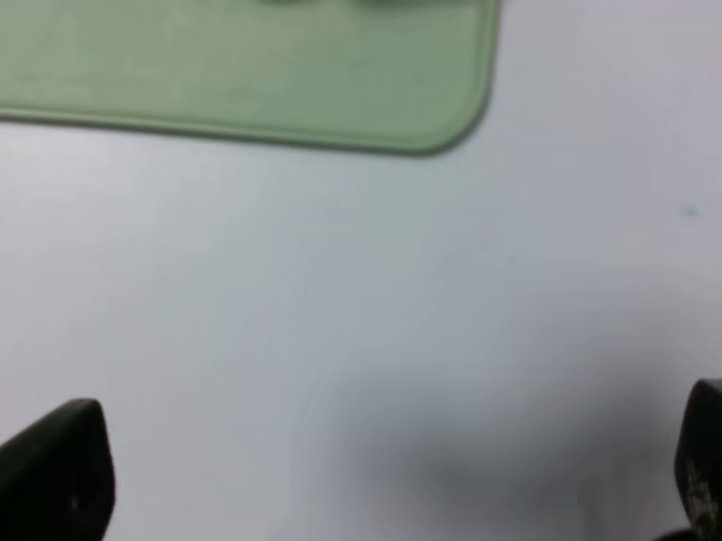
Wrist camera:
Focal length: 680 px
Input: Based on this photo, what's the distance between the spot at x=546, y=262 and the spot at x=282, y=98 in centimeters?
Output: Estimated: 15.1 centimeters.
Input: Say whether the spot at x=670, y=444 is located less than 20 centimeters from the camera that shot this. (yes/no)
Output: no
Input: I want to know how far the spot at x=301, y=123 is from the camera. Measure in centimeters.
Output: Roughly 32.4 centimeters.
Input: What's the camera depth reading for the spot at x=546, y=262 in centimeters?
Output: The depth is 34.1 centimeters.
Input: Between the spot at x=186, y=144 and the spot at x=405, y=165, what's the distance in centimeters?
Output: Approximately 10.4 centimeters.
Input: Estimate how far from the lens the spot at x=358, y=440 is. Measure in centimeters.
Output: It's about 34.0 centimeters away.
